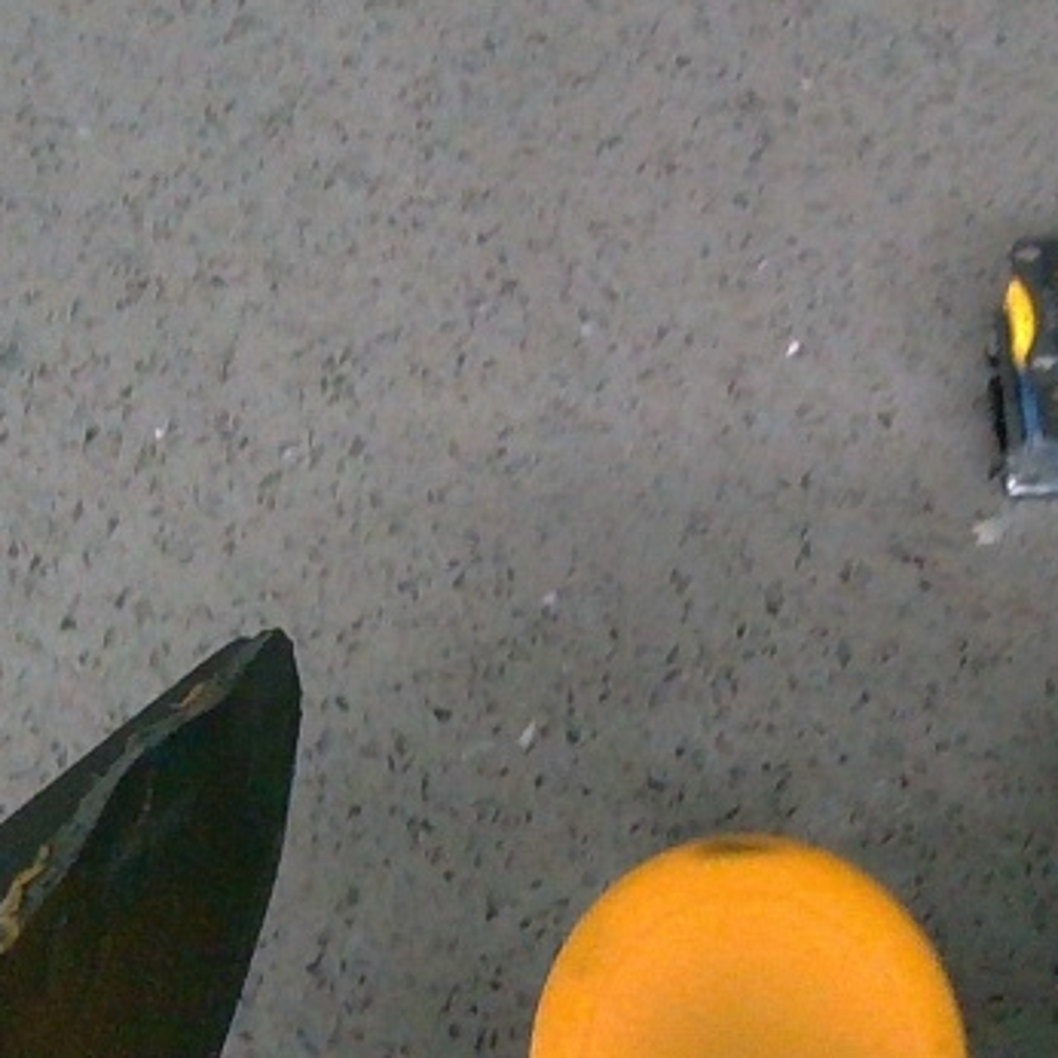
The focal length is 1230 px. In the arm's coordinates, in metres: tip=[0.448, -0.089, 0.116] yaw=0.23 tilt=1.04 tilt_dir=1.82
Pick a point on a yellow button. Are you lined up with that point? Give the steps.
Yellow button: at (747, 983)
Where the gripper would land if it went straight down: (725, 848)
Error right in the image ≈ -0.001 m
Error up in the image ≈ -0.023 m
Image right, in the arm's axes = (cos(yaw), sin(yaw)) = (cos(0.23), sin(0.23)) = (0.974, 0.228)
Image up, in the arm's axes = (-sin(yaw), cos(yaw)) = (-0.228, 0.974)
Move = error right × image right + error up × image up = -0.001 × (0.974, 0.228) + (-0.023) × (-0.228, 0.974) = (0.004, -0.023) m
Target = tip + move = (0.448, -0.089) + (0.004, -0.023) = (0.452, -0.112) m
Length of the move = √(0.004² + (-0.023)²) = 0.023 m
Lined up (within 0.02 m)? 0.023 ≥ 0.02, so no
